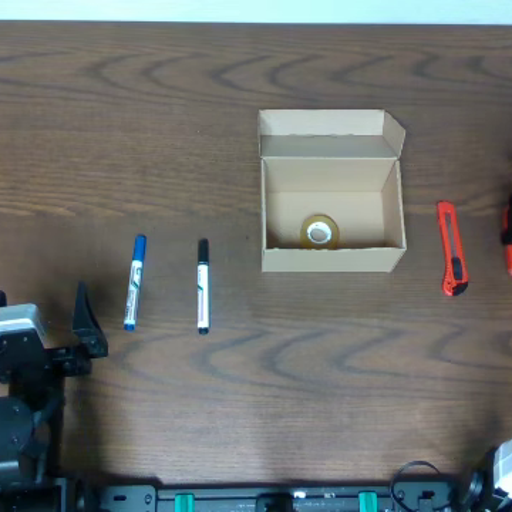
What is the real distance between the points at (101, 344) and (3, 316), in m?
0.125
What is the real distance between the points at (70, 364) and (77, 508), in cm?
15.2
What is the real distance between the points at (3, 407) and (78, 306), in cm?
15.3
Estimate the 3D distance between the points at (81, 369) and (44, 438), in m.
0.112
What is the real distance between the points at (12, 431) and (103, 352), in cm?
16.9
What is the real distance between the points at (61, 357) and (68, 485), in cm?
12.8
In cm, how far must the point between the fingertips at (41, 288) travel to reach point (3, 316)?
5.4
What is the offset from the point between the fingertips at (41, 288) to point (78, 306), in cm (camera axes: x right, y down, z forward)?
5.3, 1.9, -3.7
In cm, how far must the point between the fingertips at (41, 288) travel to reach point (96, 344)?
10.1
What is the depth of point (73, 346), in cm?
68.3
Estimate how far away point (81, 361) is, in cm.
69.8
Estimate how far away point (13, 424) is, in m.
0.582
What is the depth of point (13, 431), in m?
0.579
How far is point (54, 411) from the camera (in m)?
0.671
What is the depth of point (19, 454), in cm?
57.2
